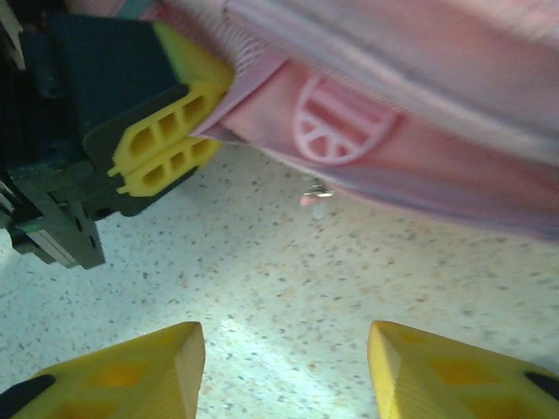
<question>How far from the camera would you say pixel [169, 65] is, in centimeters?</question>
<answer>approximately 11.5 centimeters</answer>
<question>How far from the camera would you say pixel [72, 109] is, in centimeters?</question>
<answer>approximately 10.2 centimeters</answer>
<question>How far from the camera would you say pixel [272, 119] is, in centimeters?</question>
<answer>approximately 12.7 centimeters</answer>
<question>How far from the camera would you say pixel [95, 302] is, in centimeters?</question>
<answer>approximately 22.4 centimeters</answer>
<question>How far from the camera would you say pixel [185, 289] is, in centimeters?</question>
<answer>approximately 20.1 centimeters</answer>
